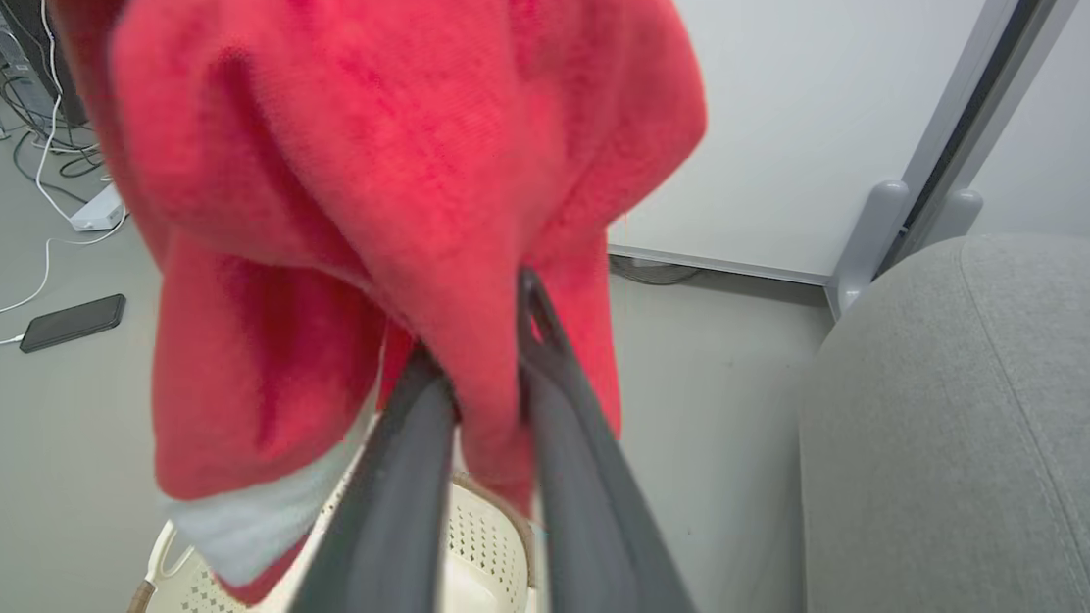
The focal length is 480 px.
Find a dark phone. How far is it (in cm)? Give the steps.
Position in the image: (74, 322)
Opposite edges: (21, 338), (125, 307)
Span in pixels = sqrt((125 - 21)^2 + (338 - 307)^2) = 109 px
Actual span: about 17.4 cm
Distance from the camera = focal length * actual span / span in pixels = 480 * 17.4 / 109 = 76.6 cm
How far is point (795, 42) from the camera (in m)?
0.51
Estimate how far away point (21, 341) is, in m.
0.78
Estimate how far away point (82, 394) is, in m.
0.69
